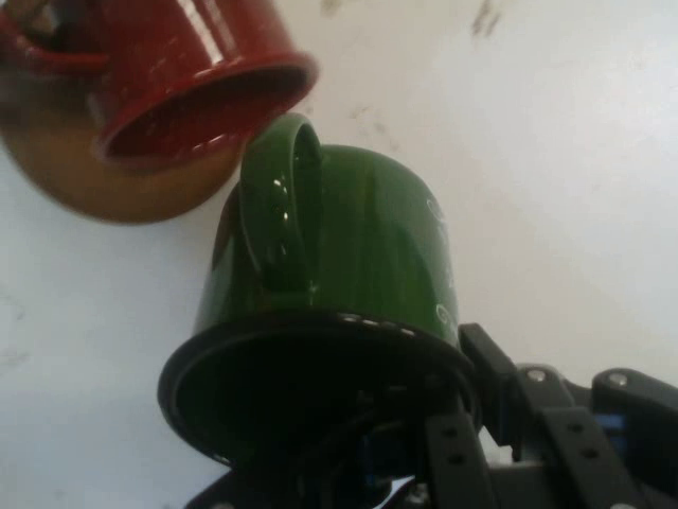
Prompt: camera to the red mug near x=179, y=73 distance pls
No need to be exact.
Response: About 224 millimeters.

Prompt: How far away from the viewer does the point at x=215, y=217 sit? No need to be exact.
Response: About 362 millimeters.

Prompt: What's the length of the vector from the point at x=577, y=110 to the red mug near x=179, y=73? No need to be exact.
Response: About 208 millimeters.

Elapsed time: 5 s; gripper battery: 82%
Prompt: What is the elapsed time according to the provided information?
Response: The elapsed time is 5 s.

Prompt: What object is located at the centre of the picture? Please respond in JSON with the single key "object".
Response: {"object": "green mug"}

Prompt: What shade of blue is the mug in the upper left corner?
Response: It is red, not blue.

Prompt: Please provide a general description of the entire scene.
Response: A green mug with a dark rim lies close to the camera, with the black parts of a gripper at its open end. A red mug is visible in the upper left, next to a round brown object. Both rest against a whitish surface that bears a few dark marks.

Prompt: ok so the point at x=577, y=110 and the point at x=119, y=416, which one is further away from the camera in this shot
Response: The point at x=119, y=416.

